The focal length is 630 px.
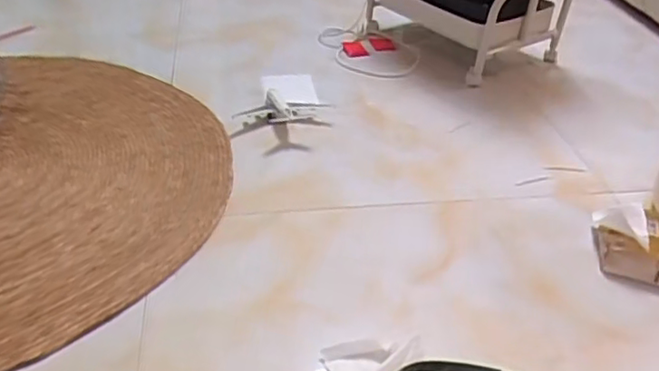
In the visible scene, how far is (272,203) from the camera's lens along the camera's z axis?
3.425 feet

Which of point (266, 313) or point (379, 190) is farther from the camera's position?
point (379, 190)

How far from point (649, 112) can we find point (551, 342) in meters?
0.756

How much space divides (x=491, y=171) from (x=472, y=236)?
196 millimetres

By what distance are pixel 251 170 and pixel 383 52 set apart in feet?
2.073

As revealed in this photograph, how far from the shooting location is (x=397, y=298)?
88.5 centimetres

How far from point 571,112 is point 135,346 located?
40.32 inches

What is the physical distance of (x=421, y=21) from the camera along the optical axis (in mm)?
1549

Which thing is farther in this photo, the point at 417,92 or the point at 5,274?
the point at 417,92

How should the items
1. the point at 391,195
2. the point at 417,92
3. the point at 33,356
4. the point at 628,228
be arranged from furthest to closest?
1. the point at 417,92
2. the point at 391,195
3. the point at 628,228
4. the point at 33,356

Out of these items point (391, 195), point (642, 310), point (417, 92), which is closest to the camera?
point (642, 310)

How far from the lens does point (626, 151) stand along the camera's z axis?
1.221 meters

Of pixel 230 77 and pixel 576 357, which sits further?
pixel 230 77

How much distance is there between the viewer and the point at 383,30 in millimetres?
1698

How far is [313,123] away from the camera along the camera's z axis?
126.5 centimetres

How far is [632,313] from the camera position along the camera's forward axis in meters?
0.876

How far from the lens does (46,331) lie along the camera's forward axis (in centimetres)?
79.3

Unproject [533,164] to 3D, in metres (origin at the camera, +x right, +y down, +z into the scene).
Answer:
(0.379, -0.039, 1.171)

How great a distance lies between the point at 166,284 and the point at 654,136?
39.17 inches

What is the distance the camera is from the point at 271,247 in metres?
0.964

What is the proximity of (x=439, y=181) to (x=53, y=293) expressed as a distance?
2.133 feet

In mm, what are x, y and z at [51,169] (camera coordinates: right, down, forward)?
(-492, -29, 1105)

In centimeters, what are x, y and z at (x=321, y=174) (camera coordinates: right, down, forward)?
(-1.5, -1.9, 111.5)
